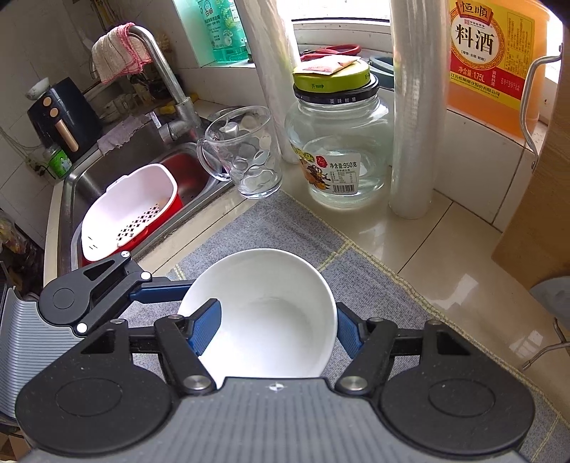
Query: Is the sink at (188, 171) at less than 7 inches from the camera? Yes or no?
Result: no
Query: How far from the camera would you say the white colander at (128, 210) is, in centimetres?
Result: 46.2 centimetres
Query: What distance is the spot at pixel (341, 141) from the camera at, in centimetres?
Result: 21.7 centimetres
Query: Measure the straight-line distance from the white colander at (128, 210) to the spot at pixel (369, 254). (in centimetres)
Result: 44.4 centimetres
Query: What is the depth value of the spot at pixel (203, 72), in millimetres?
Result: 528 millimetres
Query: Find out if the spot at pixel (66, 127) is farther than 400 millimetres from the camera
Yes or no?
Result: yes
